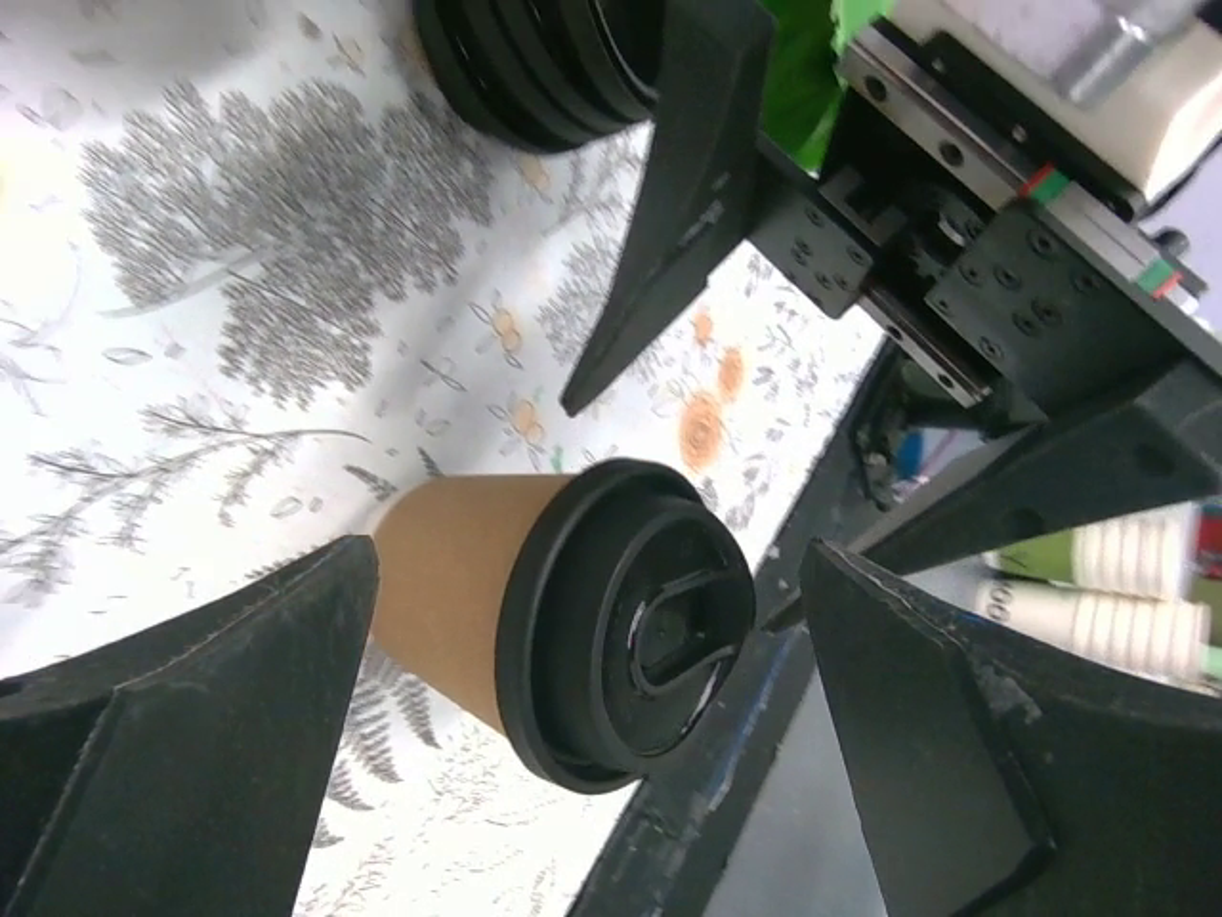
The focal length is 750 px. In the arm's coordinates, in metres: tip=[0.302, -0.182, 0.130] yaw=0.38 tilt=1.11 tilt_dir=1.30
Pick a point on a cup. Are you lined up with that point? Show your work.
Cup: pixel (579, 610)
Where the gripper would land if lowered straight down: (290, 503)
Offset right in the image ≈ 0.013 m
Offset up in the image ≈ -0.016 m
Image right, in the arm's axes = (cos(yaw), sin(yaw)) = (cos(0.38), sin(0.38)) = (0.929, 0.371)
Image up, in the arm's axes = (-sin(yaw), cos(yaw)) = (-0.371, 0.929)
Move = offset right × image right + offset up × image up = 0.013 × (0.929, 0.371) + (-0.016) × (-0.371, 0.929) = (0.018, -0.010) m
Goal = tip + move = (0.302, -0.182) + (0.018, -0.010) = (0.320, -0.192) m
Length of the move = √(0.018² + (-0.010)²) = 0.021 m
Lined up (within 0.02 m)? 0.021 ≥ 0.02, so no
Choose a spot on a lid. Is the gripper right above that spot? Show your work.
Lid: pixel (631, 593)
Where the gripper would land if lowered straight down: (290, 503)
Offset right in the image ≈ 0.029 m
Offset up in the image ≈ -0.015 m
Image right, in the arm's axes = (cos(yaw), sin(yaw)) = (cos(0.38), sin(0.38)) = (0.929, 0.371)
Image up, in the arm's axes = (-sin(yaw), cos(yaw)) = (-0.371, 0.929)
Move = offset right × image right + offset up × image up = 0.029 × (0.929, 0.371) + (-0.015) × (-0.371, 0.929) = (0.033, -0.003) m
Goal = tip + move = (0.302, -0.182) + (0.033, -0.003) = (0.335, -0.185) m
Length of the move = √(0.033² + (-0.003)²) = 0.033 m
Lined up (within 0.02 m)? 0.033 ≥ 0.02, so no
